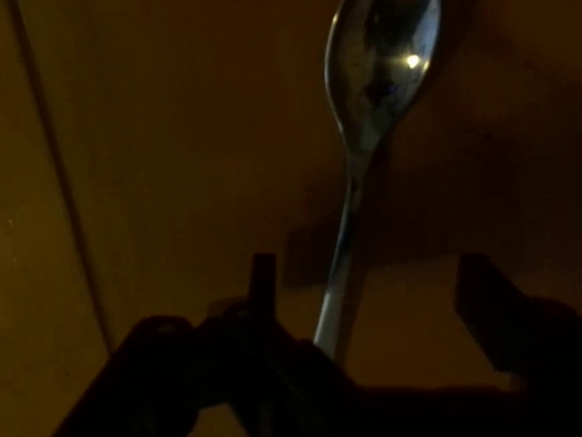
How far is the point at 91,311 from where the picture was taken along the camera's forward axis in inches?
6.69

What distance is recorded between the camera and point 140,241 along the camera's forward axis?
0.544 ft

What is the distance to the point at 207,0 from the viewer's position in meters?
0.150

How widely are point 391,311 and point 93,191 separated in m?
0.113

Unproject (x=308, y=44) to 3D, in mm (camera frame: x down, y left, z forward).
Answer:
(-55, -5, 156)

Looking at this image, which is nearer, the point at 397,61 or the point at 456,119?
the point at 397,61

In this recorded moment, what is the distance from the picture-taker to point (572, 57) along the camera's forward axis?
0.543ft

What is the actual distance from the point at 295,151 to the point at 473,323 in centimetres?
8.0

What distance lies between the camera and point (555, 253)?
182mm

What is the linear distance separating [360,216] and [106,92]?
0.093 metres

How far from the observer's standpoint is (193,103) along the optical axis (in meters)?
0.157

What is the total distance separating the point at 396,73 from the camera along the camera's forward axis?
14.6 cm

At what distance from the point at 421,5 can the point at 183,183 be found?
91mm

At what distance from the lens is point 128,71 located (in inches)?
5.99

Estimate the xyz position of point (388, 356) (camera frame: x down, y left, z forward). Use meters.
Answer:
(0.052, -0.037, 0.186)

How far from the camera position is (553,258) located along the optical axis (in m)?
0.183

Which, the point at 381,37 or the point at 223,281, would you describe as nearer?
the point at 381,37

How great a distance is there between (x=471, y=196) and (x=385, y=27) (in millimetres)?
68

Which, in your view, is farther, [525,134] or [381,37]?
[525,134]

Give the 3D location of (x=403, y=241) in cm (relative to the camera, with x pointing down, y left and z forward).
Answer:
(0.8, -4.0, 17.6)

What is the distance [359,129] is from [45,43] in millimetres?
100
